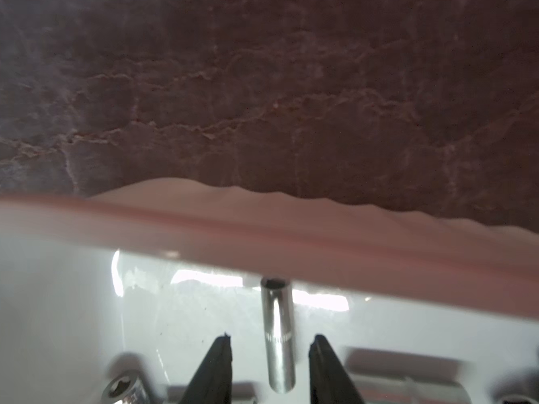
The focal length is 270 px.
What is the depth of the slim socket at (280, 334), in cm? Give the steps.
True size ≈ 1.2 cm
Edge pixels: (264, 336), (294, 333)
Size in pixels = √((294 - 264)² + (336 - 333)²) = 30 px
Depth = focal length · true size / size in pixels = 270 · 1.2 / 30 = 10.8 cm
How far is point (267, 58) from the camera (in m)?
0.09
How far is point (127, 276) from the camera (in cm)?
11.9
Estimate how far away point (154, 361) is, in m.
0.13
